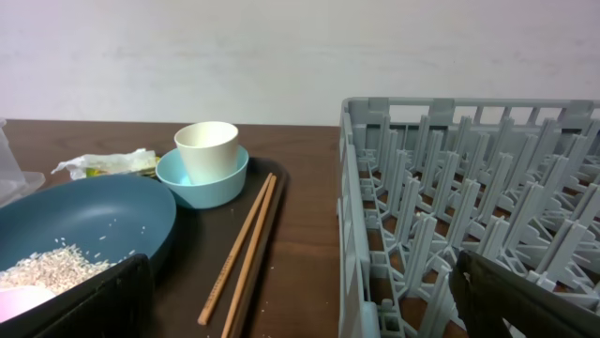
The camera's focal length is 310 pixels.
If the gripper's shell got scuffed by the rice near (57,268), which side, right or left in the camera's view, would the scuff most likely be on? left
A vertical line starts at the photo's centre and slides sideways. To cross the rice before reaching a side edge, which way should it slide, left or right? left
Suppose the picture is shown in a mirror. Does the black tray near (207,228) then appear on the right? yes
